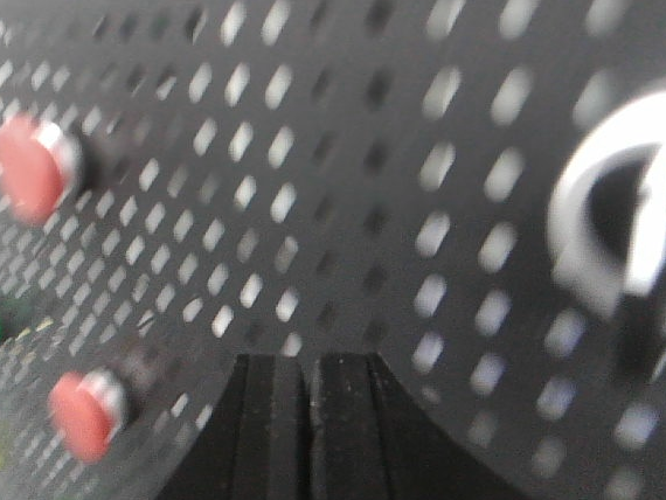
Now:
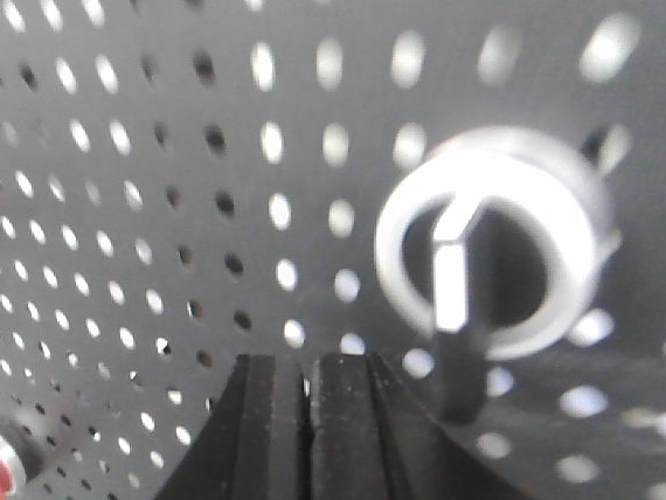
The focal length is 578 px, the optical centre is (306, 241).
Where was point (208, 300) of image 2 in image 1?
[339, 261]
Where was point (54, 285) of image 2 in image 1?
[180, 239]
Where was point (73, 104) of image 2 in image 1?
[225, 55]
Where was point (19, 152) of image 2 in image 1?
[162, 104]
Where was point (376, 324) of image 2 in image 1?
[530, 294]
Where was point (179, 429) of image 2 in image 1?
hidden
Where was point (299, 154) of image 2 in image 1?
[467, 108]
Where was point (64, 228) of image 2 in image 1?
[199, 182]
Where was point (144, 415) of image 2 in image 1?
hidden
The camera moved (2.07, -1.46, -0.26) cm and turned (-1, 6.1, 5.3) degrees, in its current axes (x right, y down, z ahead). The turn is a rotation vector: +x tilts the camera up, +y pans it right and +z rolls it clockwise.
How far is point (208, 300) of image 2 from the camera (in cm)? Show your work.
In image 1: (339, 261)
Lens distortion: small
Corrected for the turn = (339, 261) rotated by (1, -6.1, -5.3) degrees = (279, 251)
Shift in x = 279 − 208 = 71 px
Pixels from centre = 279 − 306 = -27 px
Depth = (focal length × move right − pixels from centre × move ahead) ÷ shift = (578 × 2.07 − (-27) × (-0.26)) ÷ 71 = (1196.46 − 7.02) ÷ 71 = 1189.44 ÷ 71 = 16.8 cm
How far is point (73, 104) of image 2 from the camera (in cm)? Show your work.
In image 1: (225, 55)
Lens distortion: small
Corrected for the turn = (225, 55) rotated by (1, -6.1, -5.3) degrees = (142, 51)
Shift in x = 142 − 73 = 69 px
Pixels from centre = 142 − 306 = -164 px
Depth = (focal length × move right − pixels from centre × move ahead) ÷ shift = (578 × 2.07 − (-164) × (-0.26)) ÷ 69 = (1196.46 − 42.64) ÷ 69 = 1153.82 ÷ 69 = 16.7 cm
